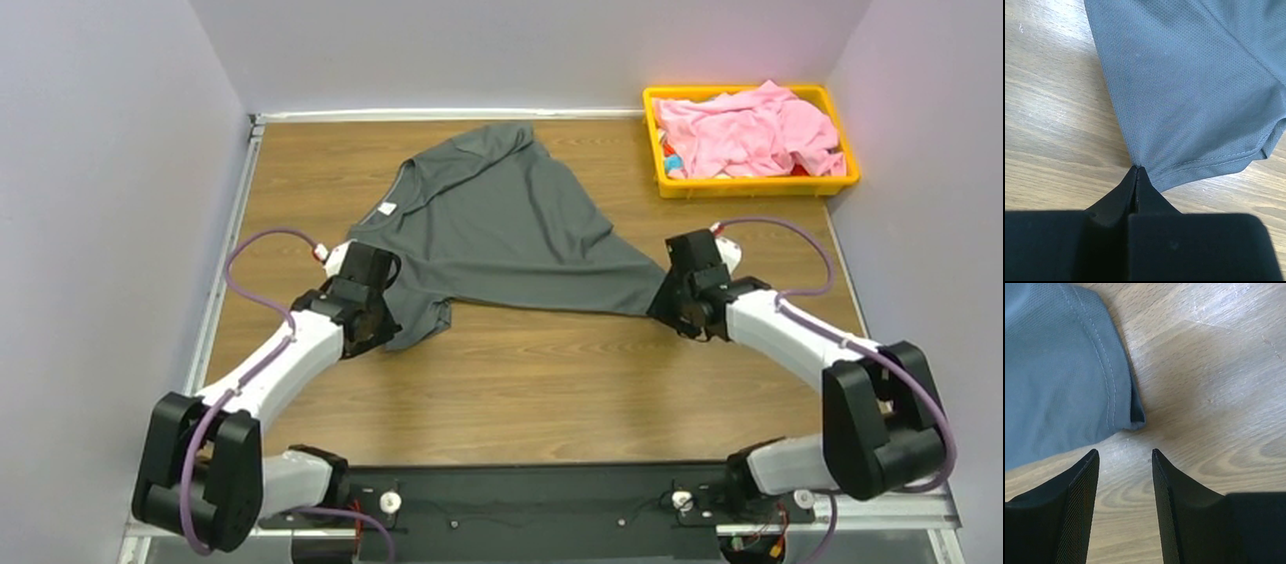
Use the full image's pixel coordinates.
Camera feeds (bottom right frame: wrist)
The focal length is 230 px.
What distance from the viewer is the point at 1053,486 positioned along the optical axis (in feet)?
0.282

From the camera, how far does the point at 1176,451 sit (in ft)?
0.540

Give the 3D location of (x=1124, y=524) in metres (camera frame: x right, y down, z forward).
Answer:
(-0.018, 0.086, 0.195)

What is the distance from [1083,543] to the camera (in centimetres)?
10.3

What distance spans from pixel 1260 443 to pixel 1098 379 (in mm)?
115

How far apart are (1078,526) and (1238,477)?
11.6 centimetres

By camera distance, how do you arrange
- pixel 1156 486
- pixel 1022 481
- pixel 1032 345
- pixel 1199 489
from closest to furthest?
pixel 1199 489, pixel 1156 486, pixel 1032 345, pixel 1022 481

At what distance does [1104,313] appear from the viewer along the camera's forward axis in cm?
13.2

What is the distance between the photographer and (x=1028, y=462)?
7.57 inches

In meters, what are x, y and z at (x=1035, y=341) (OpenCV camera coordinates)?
(-0.075, -0.056, 0.152)

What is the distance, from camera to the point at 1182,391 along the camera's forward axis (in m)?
0.150

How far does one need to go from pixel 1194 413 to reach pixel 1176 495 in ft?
0.280

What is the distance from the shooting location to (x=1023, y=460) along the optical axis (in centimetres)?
19.2

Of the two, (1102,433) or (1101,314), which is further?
(1102,433)

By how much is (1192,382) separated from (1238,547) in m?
0.122

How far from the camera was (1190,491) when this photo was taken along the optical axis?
8.1 centimetres

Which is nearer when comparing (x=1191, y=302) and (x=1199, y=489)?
(x=1199, y=489)

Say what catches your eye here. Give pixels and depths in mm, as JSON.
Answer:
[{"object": "charcoal grey t-shirt", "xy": [1021, 371], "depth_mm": 165}]
